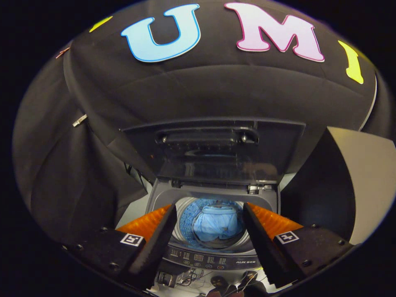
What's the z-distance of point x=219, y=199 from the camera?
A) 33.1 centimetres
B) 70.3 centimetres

A

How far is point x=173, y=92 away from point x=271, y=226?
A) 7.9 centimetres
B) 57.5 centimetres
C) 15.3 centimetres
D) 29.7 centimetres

B

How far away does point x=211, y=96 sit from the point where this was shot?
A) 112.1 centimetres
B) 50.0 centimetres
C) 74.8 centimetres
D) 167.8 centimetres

B

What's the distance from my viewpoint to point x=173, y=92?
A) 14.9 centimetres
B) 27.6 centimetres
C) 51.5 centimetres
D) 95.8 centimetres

C

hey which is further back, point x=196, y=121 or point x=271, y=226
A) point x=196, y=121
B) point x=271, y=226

A

